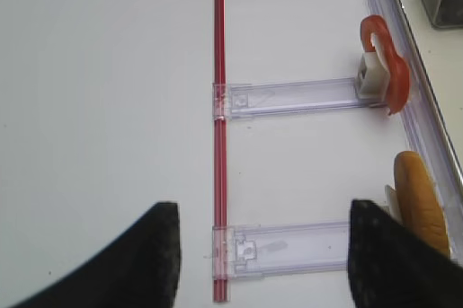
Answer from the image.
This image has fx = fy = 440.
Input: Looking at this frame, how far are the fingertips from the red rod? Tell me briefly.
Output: The straight-line distance between the gripper tips and the red rod is 217 mm.
